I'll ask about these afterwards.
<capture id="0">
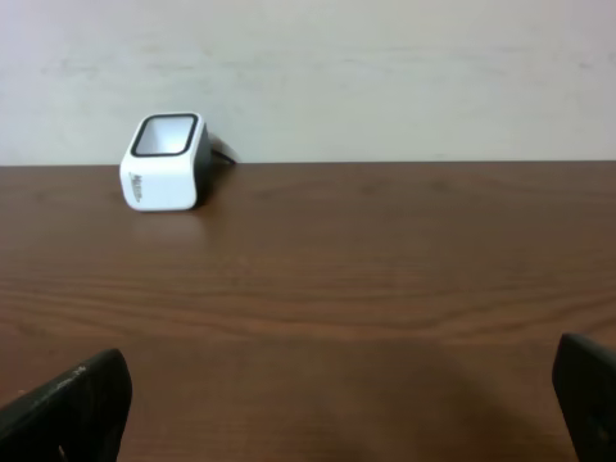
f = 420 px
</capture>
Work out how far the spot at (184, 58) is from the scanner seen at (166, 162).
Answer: 168 millimetres
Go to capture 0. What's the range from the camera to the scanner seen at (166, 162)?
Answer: 486 millimetres
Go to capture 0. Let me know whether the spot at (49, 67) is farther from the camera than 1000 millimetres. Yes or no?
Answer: No
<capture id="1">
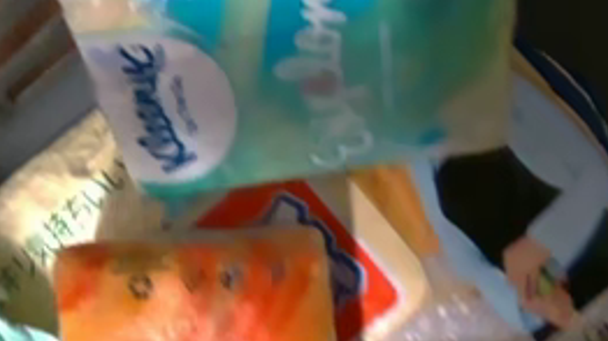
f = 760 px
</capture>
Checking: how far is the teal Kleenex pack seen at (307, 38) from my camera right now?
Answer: 132 millimetres
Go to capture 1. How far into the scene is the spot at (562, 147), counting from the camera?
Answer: 178 millimetres
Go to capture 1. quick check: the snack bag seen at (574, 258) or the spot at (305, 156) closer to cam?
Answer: The spot at (305, 156)
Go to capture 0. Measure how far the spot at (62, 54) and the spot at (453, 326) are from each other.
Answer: 603 millimetres
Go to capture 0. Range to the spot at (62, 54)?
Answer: 578 millimetres
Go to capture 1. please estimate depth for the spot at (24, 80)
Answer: 172 millimetres
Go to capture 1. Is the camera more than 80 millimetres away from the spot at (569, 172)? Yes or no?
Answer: Yes
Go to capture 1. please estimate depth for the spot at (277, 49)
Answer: 133 millimetres
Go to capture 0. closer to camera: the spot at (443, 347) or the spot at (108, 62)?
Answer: The spot at (443, 347)
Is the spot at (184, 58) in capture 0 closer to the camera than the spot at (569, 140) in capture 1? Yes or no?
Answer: No
